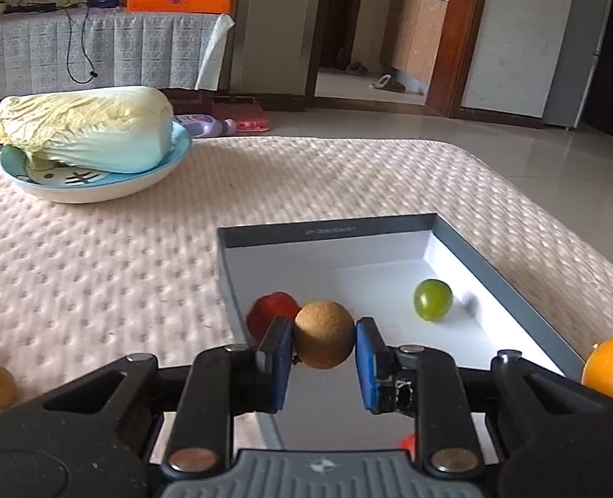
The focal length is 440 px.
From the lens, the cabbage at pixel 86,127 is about 0.358 m away.
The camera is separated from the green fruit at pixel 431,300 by 0.280 m.
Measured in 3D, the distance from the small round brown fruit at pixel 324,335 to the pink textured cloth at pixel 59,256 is 0.255 m.
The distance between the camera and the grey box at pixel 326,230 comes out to 0.311 m.
